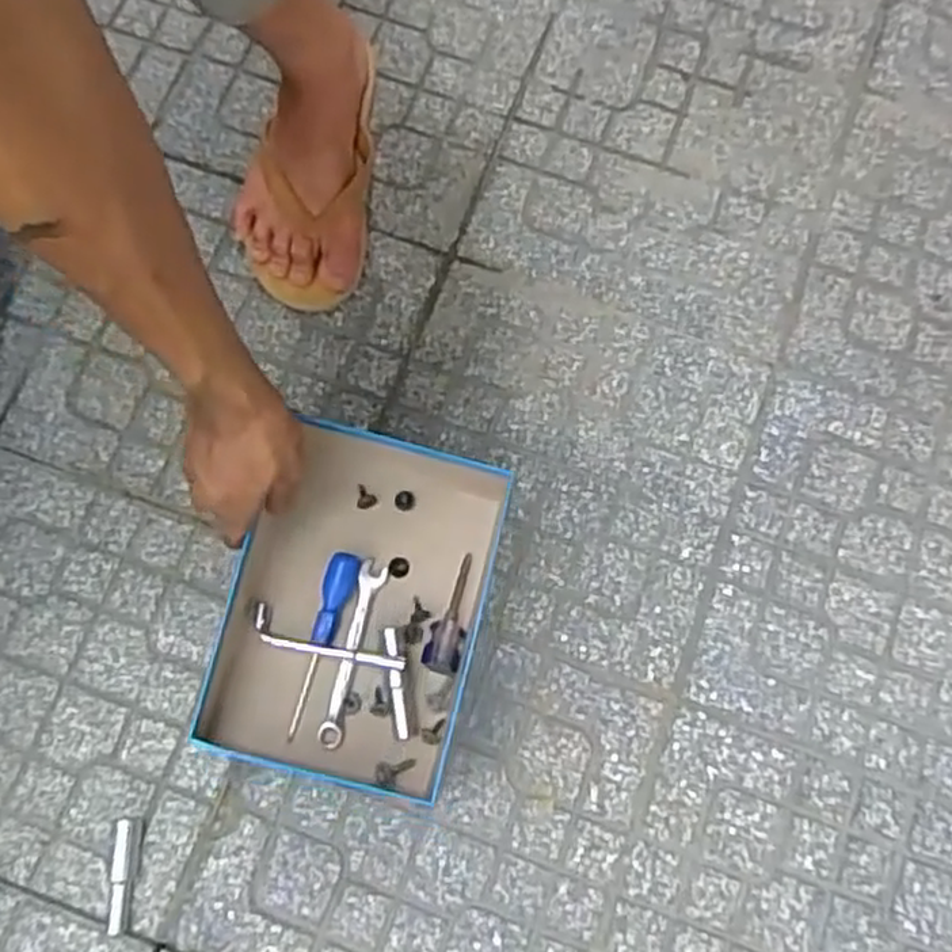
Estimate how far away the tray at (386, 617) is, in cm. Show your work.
Edges: (399, 439), (308, 776)
Actual span across the view ≈ 25.5 cm
Span in pixels = √((399 - 308)² + (776 - 439)²) = 349 px
Focal length ≈ 930 px
Depth = focal length × actual span / span in pixels = 930 × 25.5 / 349 = 68.0 cm
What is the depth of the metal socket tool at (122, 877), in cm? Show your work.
Edges: (130, 818), (115, 937)
Actual span across the view ≈ 8.9 cm
Span in pixels = √((130 - 115)² + (937 - 818)²) = 120 px
Depth = focal length × actual span / span in pixels = 930 × 8.9 / 120 = 69.0 cm
